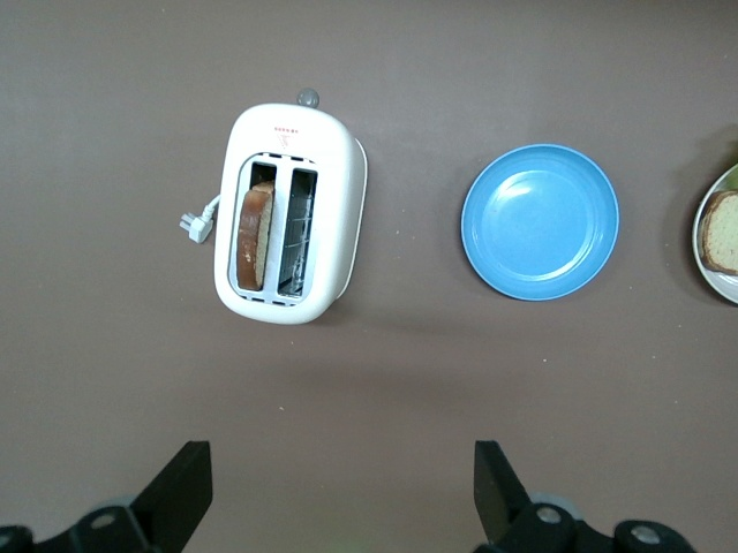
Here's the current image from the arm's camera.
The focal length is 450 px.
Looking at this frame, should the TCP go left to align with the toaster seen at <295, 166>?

Yes.

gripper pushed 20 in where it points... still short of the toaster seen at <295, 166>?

No.

